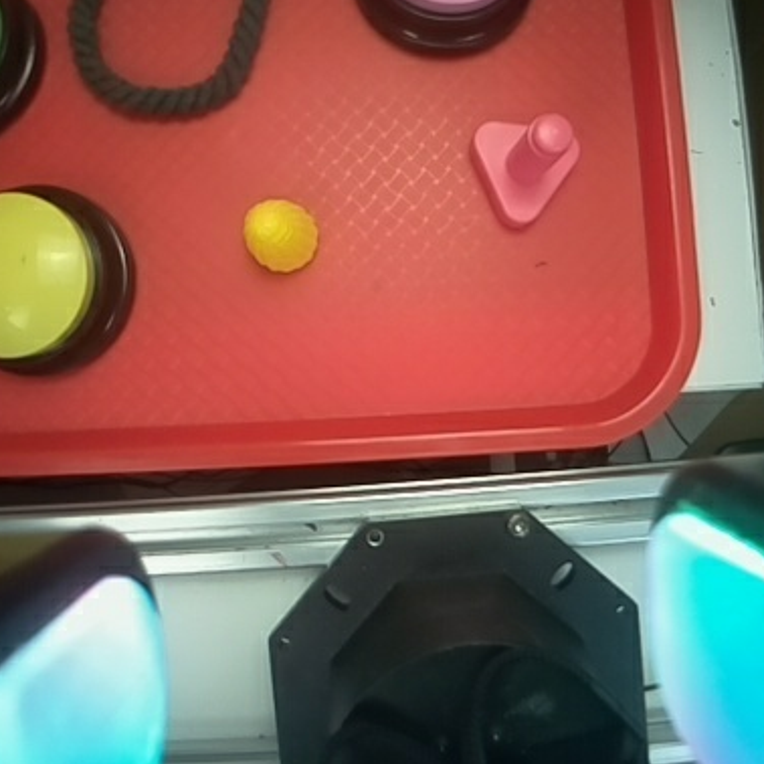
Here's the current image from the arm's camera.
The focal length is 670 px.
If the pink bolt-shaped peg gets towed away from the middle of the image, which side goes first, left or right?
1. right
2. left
1
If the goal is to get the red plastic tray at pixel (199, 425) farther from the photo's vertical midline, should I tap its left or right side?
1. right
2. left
1
